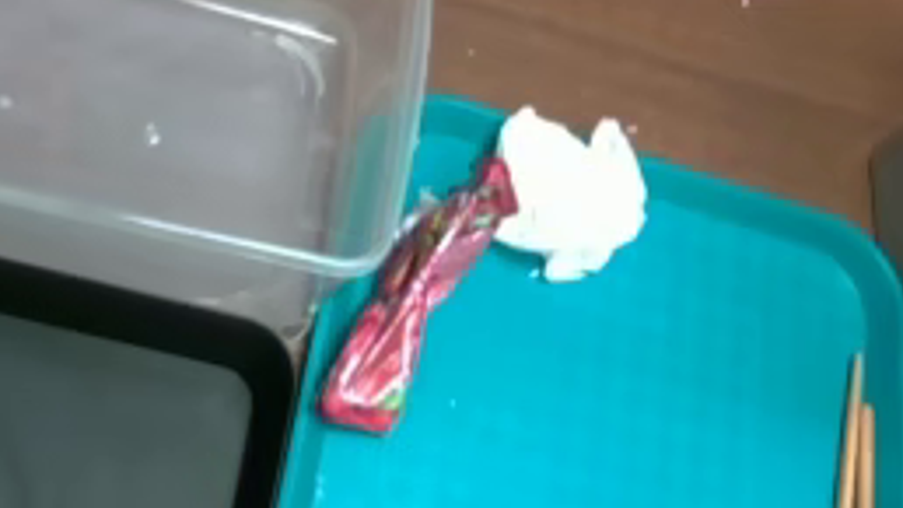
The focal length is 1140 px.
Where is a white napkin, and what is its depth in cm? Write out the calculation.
Pixel: (575, 180)
Endpoints: (568, 279), (573, 135)
Span in the image = √((573 - 568)² + (279 - 135)²) = 144 px
Real span ≈ 6.9 cm
Distance = focal length · real span / span in the image = 1140 · 6.9 / 144 = 54.6 cm
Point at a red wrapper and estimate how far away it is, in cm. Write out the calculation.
Pixel: (376, 369)
Endpoints: (344, 424), (494, 159)
Span in the image = √((494 - 344)² + (424 - 159)²) = 305 px
Real span ≈ 14.2 cm
Distance = focal length · real span / span in the image = 1140 · 14.2 / 305 = 53.1 cm
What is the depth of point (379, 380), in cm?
49.8
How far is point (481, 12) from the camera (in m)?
0.611
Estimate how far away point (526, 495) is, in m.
0.517
